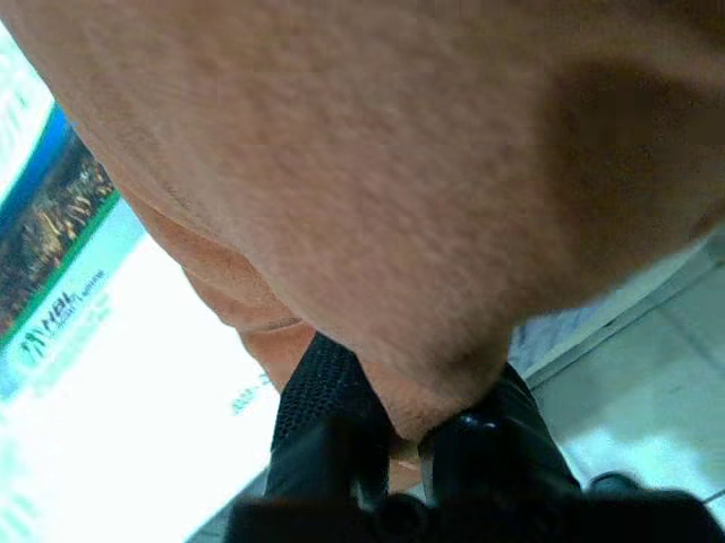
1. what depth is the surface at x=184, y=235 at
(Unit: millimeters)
About 136 millimeters from the camera.
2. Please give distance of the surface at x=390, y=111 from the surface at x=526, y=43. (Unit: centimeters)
Approximately 2.0 centimeters.
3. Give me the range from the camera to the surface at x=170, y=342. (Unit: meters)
About 0.231 meters.
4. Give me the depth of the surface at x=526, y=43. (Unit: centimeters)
6.2 centimeters, roughly.
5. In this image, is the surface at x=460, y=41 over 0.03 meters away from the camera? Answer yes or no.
Yes
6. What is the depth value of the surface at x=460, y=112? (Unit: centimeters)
About 6.4 centimeters from the camera.
